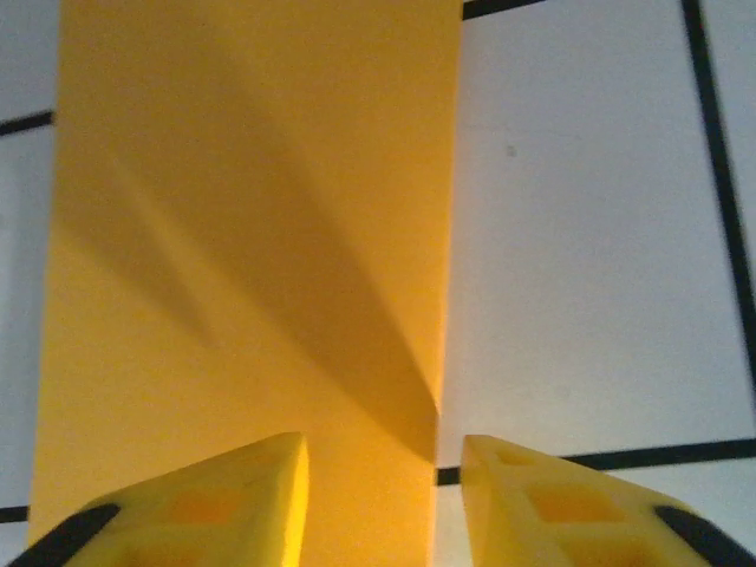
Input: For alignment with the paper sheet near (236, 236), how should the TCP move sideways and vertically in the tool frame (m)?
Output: Left: 0.034 metres, then up: 0.034 metres.
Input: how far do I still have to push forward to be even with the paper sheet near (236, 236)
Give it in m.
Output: 0.034 metres.
